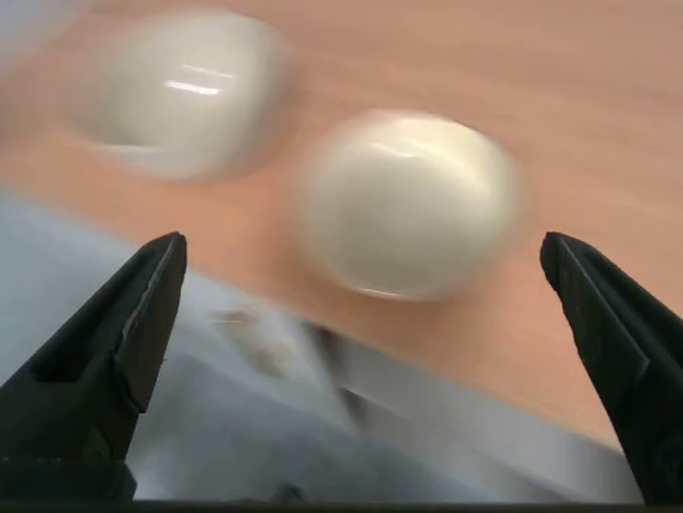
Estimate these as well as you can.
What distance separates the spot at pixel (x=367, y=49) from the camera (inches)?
approximately 15.9 inches
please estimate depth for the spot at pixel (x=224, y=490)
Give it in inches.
approximately 37.9 inches
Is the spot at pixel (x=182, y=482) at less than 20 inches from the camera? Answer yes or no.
no
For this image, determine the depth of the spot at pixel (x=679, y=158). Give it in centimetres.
approximately 29.1 centimetres
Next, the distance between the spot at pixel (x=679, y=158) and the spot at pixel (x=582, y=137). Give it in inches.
approximately 2.2 inches
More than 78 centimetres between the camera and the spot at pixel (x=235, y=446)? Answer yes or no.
yes
